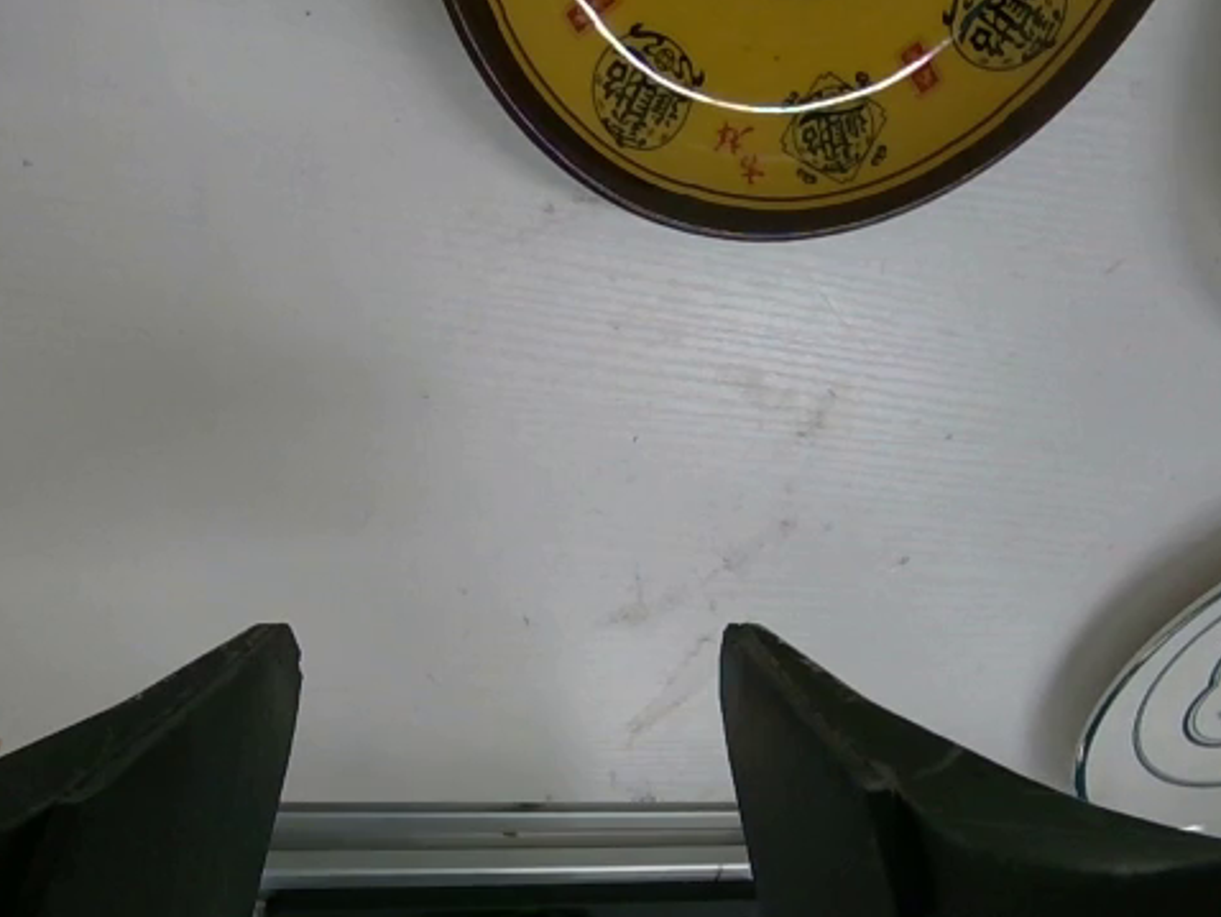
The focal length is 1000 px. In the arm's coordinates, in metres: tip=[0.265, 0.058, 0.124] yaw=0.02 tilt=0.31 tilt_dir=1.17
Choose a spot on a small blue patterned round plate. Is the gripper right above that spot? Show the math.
Small blue patterned round plate: at (1217, 736)
Where the gripper would land: (456, 338)
Offset right in the picture ≈ 0.288 m
Offset up in the picture ≈ -0.191 m
Picture right, in the arm's axes = (cos(yaw), sin(yaw)) = (cos(0.02), sin(0.02)) = (1.000, 0.020)
Picture up, in the arm's axes = (-sin(yaw), cos(yaw)) = (-0.020, 1.000)
Move = offset right × picture right + offset up × picture up = 0.288 × (1.000, 0.020) + (-0.191) × (-0.020, 1.000) = (0.292, -0.185) m
New position = tip + move = (0.265, 0.058) + (0.292, -0.185) = (0.557, -0.127) m
Length of the move = √(0.292² + (-0.185)²) = 0.346 m
Lined up (within 0.02 m)? 0.346 ≥ 0.02, so no
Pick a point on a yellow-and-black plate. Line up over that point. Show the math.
Yellow-and-black plate: at (747, 72)
Where the gripper would land: (456, 338)
Offset right in the picture ≈ 0.062 m
Offset up in the picture ≈ 0.060 m
Picture right, in the arm's axes = (cos(yaw), sin(yaw)) = (cos(0.02), sin(0.02)) = (1.000, 0.020)
Picture up, in the arm's axes = (-sin(yaw), cos(yaw)) = (-0.020, 1.000)
Move = offset right × picture right + offset up × picture up = 0.062 × (1.000, 0.020) + 0.060 × (-0.020, 1.000) = (0.061, 0.061) m
New position = tip + move = (0.265, 0.058) + (0.061, 0.061) = (0.326, 0.119) m
Length of the move = √(0.061² + 0.061²) = 0.086 m
Already lined up (within 0.02 m)? 0.086 ≥ 0.02, so no
